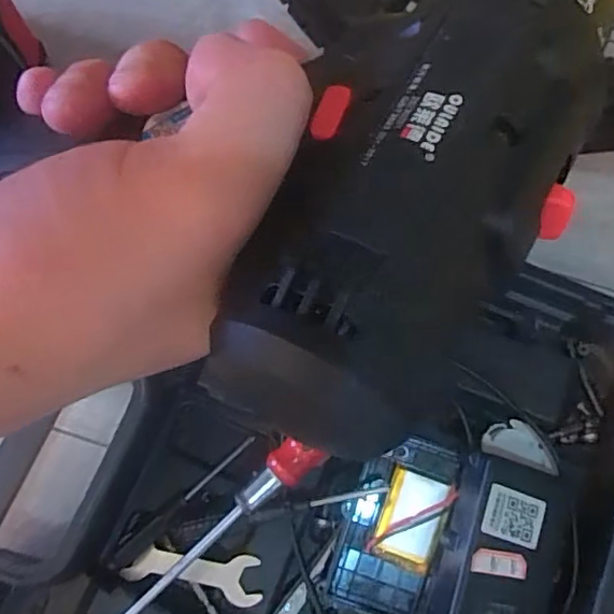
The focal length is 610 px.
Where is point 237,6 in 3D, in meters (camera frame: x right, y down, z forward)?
(-0.053, -0.227, 0.471)

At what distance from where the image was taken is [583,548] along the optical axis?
334 mm

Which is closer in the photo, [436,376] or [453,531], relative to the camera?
[453,531]

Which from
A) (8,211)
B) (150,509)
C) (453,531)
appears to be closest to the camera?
(8,211)

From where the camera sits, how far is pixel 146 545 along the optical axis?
0.341 metres

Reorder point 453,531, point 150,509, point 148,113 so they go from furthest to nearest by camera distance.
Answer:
point 150,509, point 453,531, point 148,113

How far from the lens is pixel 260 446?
36.8cm

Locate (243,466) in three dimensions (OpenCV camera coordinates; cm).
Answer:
(-3.8, 9.5, 36.3)

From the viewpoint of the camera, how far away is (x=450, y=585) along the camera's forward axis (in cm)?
31.0

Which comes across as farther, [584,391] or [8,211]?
[584,391]

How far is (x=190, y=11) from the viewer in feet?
1.541

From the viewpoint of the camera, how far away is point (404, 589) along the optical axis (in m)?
0.336

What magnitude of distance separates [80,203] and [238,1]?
42.2 cm

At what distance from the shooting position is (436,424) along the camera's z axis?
35.3cm

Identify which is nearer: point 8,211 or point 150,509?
point 8,211

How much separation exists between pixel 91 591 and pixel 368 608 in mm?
151

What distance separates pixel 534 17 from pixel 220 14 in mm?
384

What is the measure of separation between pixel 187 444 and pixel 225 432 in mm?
24

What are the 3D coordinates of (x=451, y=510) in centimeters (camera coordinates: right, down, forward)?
(7.8, 11.0, 33.1)

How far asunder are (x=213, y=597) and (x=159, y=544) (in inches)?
1.65

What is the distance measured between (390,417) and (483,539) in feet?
0.270

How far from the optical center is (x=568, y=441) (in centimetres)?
34.4

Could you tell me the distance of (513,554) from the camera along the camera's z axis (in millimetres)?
315
